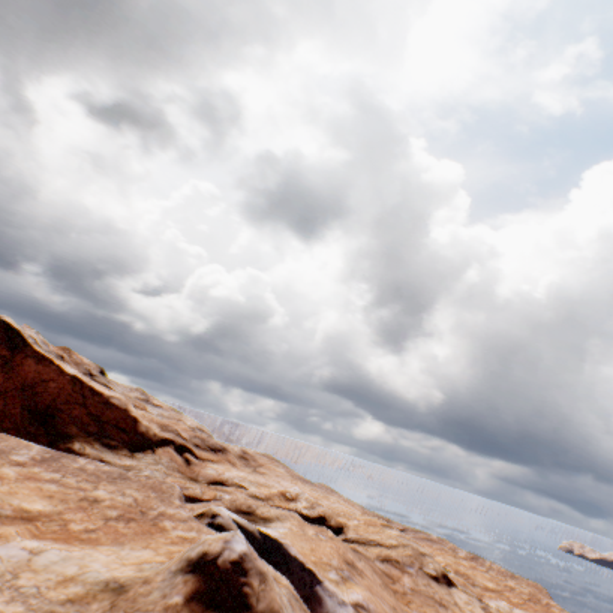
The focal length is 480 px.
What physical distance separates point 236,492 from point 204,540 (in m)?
23.2

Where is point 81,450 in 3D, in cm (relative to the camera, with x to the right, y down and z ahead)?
(-1689, 1092, 3945)

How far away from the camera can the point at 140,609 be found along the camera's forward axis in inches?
613

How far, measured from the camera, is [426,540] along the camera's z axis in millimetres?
57530

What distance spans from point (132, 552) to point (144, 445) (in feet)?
84.8

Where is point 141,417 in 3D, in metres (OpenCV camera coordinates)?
(-14.97, 10.23, 47.14)

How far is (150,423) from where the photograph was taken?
4720 cm

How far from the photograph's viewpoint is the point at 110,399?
4399cm

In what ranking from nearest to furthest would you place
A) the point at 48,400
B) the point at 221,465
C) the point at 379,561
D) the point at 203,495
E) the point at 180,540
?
the point at 180,540 → the point at 379,561 → the point at 203,495 → the point at 48,400 → the point at 221,465

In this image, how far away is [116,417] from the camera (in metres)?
43.8

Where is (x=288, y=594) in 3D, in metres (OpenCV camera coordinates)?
(-0.57, 11.58, 20.41)

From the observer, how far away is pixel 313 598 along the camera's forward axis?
2331cm

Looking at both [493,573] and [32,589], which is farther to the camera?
[493,573]

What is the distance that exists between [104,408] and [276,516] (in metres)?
21.0

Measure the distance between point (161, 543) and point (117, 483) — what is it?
18.4 ft

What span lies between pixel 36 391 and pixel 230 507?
808 inches

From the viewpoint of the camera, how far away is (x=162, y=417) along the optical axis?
204 ft

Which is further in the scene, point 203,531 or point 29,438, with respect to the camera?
point 29,438

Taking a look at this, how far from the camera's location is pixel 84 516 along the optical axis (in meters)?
22.2

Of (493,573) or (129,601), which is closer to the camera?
(129,601)

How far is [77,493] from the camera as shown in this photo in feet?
78.7

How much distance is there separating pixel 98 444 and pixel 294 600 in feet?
87.2

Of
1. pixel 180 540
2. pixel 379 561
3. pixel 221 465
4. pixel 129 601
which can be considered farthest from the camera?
pixel 221 465
